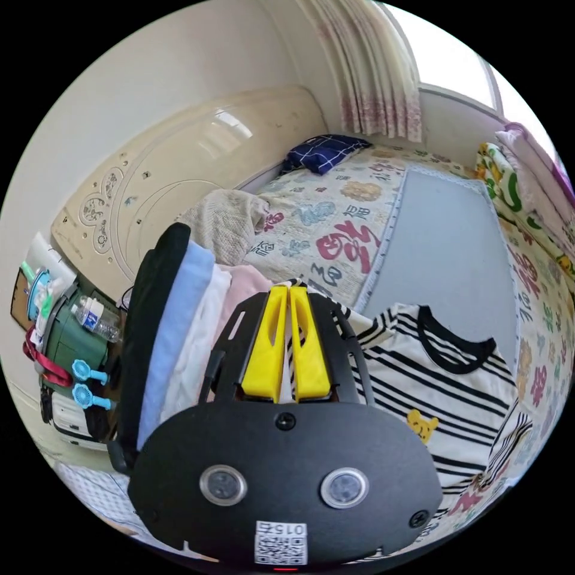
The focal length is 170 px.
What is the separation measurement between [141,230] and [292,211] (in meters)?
0.885

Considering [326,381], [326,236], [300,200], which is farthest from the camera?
[300,200]

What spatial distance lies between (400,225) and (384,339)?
45.0cm

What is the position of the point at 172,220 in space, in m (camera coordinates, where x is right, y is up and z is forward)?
(-0.723, 0.449, 0.847)

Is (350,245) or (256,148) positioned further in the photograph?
(256,148)

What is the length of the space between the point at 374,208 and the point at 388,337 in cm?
56.5

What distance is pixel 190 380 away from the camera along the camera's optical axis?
0.286 m

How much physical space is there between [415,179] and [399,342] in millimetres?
968

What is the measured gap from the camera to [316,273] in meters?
0.533

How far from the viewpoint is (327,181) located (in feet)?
2.829

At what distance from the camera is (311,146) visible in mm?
1078

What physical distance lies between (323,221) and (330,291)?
0.339 metres

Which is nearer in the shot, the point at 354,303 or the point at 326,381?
the point at 326,381

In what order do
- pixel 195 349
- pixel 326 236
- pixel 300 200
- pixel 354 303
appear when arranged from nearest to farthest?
pixel 195 349, pixel 354 303, pixel 326 236, pixel 300 200

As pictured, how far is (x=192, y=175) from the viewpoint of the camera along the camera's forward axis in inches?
32.04

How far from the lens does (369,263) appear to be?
1.603 feet

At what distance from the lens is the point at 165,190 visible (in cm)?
73.3

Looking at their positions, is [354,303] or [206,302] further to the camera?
[354,303]

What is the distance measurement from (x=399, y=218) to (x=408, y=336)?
480 mm

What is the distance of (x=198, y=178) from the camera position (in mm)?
852

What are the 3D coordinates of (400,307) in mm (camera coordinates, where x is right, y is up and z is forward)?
(280, -38, 367)

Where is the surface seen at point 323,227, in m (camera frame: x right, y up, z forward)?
(0.140, 0.262, 0.640)

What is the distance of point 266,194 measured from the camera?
90.6 centimetres
